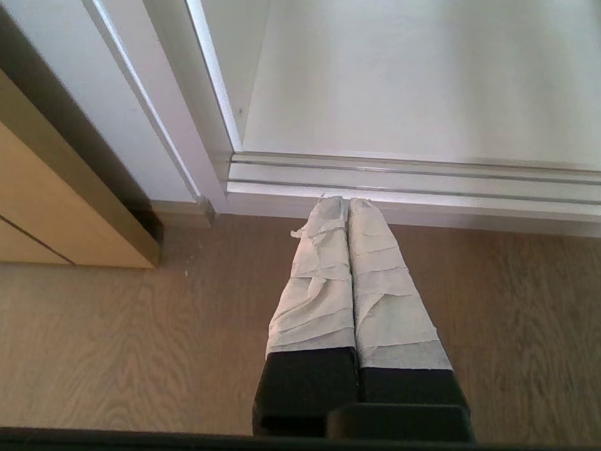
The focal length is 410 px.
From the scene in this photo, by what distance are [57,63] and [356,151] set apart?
19.65 inches

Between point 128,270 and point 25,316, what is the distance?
0.198 meters

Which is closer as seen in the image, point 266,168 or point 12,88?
point 12,88

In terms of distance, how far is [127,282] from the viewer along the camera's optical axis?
0.750 meters

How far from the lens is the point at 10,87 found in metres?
0.382

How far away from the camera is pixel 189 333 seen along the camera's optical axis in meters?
0.706

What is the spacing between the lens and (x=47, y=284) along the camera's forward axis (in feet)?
2.477

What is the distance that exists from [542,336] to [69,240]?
79.9cm

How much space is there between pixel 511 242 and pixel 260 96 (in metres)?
0.571

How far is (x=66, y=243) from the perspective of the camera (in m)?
0.647

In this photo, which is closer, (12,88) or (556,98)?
(12,88)

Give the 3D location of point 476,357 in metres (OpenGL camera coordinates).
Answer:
(0.296, -0.222, -0.666)

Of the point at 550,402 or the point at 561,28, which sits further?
the point at 561,28

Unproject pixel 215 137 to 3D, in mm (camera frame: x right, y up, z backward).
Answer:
(-141, 146, -673)

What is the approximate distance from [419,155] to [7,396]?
0.843 meters

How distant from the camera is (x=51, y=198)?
0.505 metres

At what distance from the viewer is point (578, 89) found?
2.643 feet

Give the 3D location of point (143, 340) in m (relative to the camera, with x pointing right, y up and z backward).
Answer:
(-0.275, -0.202, -0.704)

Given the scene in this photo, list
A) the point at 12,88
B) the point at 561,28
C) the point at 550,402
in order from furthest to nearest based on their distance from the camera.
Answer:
1. the point at 561,28
2. the point at 550,402
3. the point at 12,88

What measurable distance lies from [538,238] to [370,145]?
36.5cm

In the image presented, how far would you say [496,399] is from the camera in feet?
2.085

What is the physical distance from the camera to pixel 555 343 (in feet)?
2.202

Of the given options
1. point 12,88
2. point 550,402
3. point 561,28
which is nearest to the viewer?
point 12,88
